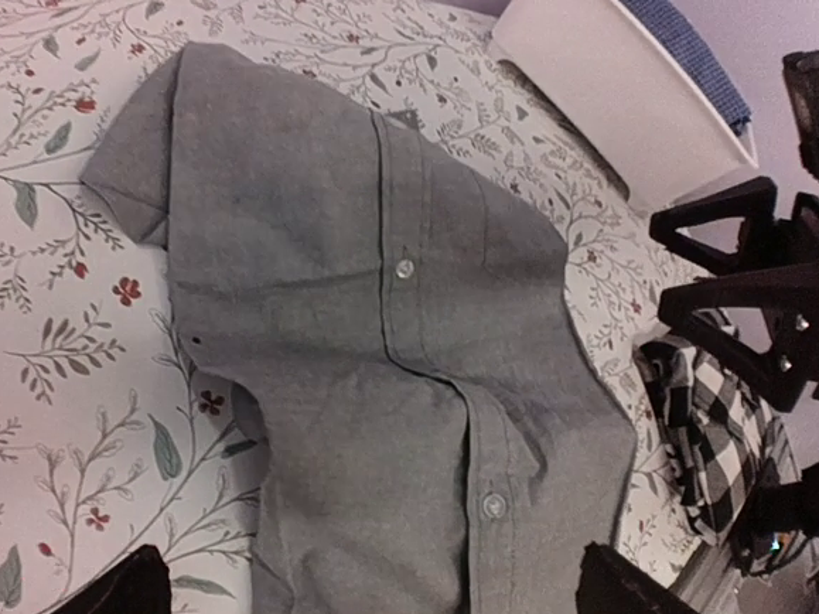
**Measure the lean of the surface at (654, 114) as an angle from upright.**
10°.

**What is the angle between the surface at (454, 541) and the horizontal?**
15°.

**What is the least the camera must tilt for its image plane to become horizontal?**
38°.

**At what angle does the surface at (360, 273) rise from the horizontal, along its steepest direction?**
47°.

